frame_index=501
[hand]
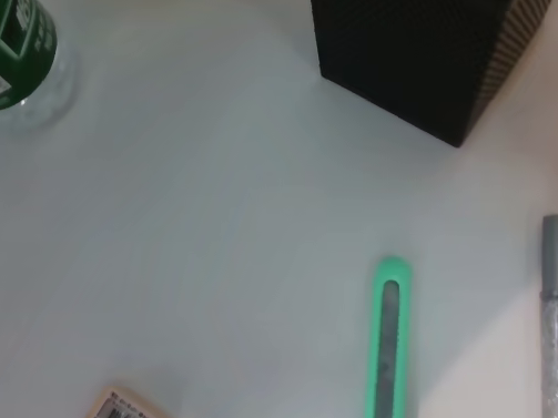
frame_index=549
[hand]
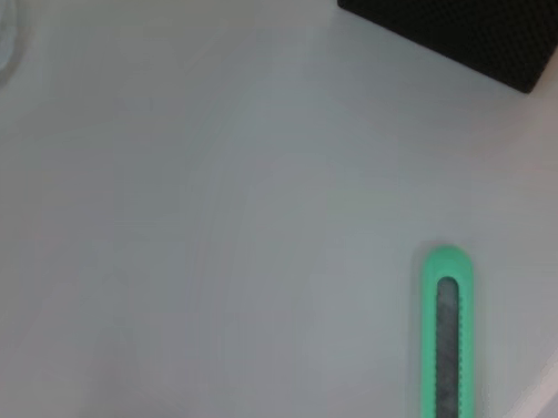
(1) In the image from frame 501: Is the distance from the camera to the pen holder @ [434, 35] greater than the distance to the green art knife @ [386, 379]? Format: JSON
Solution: {"answer": false}
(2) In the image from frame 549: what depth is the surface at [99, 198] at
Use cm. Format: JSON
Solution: {"answer_cm": 23.4}
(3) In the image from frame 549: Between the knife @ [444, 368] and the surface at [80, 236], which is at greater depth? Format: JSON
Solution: {"answer": "surface at [80, 236]"}
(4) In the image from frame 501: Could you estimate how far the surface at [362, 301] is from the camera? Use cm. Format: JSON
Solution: {"answer_cm": 27.6}
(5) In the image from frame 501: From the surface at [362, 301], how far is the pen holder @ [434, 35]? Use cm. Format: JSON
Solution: {"answer_cm": 11.0}
